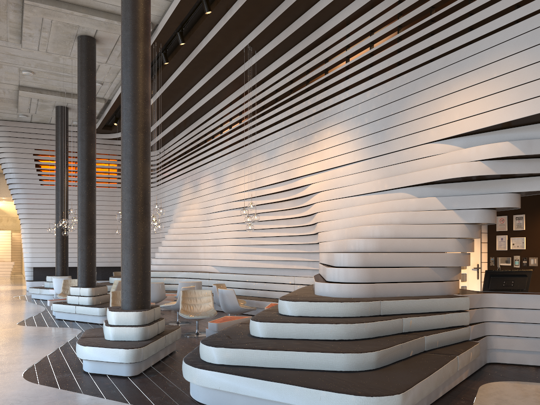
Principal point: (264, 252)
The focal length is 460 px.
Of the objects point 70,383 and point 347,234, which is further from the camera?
point 347,234

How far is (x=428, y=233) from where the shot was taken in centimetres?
588

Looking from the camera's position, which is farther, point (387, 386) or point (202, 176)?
point (202, 176)

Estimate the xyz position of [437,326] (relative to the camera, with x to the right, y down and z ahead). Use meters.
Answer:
(1.99, 0.85, 5.34)

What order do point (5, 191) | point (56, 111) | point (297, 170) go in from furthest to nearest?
1. point (5, 191)
2. point (56, 111)
3. point (297, 170)

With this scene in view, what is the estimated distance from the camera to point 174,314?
1085cm

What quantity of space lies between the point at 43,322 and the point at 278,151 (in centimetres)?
597

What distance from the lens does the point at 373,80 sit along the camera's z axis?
23.1ft

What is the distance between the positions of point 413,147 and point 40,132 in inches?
589

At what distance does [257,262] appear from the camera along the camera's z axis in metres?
11.1

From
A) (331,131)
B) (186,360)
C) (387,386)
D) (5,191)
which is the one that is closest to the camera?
(387,386)

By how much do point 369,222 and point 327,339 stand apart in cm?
248

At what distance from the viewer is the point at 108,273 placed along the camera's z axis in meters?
18.3

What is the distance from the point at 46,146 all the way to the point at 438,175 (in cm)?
1544

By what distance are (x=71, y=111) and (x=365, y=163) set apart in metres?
11.5

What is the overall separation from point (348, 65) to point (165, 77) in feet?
19.9

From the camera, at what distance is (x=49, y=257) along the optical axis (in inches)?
685

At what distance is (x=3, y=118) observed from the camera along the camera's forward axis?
53.4 ft

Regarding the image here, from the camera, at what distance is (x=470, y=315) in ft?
19.0

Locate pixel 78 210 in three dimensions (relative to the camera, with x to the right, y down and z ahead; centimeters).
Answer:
(-393, -89, 981)

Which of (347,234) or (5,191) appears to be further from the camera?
(5,191)

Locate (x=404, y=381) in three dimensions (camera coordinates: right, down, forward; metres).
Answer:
(1.16, 1.06, 3.86)

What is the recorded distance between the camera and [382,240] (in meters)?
5.83
